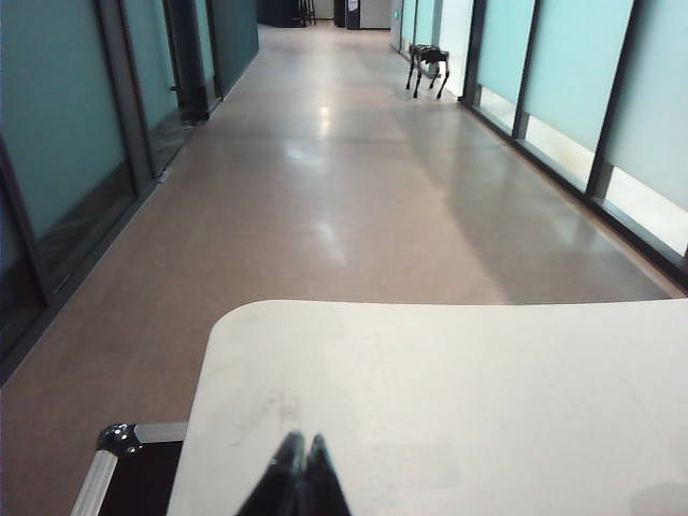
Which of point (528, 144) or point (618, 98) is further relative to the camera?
point (528, 144)

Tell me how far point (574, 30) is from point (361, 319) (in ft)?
8.665

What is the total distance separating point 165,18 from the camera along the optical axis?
9.070ft

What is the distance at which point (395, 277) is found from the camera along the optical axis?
1.813 metres

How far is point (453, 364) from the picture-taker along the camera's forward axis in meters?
0.346

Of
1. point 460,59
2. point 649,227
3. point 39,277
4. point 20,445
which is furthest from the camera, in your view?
point 460,59

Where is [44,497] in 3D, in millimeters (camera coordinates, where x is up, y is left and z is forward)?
(-496, 644, 1017)

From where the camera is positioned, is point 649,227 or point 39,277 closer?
point 39,277

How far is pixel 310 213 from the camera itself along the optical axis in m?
2.295

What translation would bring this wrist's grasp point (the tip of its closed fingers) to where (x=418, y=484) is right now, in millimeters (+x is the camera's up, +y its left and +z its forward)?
(-83, -44, 168)

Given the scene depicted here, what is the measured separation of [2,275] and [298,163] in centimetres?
178.1

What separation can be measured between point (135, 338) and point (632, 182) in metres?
2.068

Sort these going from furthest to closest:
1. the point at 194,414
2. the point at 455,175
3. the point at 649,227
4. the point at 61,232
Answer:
1. the point at 455,175
2. the point at 649,227
3. the point at 61,232
4. the point at 194,414

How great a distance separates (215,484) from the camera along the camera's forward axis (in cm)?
25.9

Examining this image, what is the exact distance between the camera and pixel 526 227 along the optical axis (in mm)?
2204

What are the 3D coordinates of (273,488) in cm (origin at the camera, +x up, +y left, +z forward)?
(-3.8, 1.3, 8.0)

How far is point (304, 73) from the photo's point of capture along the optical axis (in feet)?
16.898

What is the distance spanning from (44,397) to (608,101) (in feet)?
7.855

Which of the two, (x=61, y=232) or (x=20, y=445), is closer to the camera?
(x=20, y=445)

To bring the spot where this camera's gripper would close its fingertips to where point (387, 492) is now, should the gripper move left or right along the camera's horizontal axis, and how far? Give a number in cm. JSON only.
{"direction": "right", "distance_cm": 2.7}

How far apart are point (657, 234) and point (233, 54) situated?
3874mm

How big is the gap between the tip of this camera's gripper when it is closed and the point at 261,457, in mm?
198

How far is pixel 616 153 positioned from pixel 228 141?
2.269m

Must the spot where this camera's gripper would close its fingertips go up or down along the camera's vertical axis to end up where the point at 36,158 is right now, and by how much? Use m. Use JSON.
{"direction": "up", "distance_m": 0.351}

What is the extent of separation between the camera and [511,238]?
2.114m

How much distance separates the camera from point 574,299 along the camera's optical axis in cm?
170.5

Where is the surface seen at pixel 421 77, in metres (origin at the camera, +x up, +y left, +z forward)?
(1.869, -0.709, 5.035)
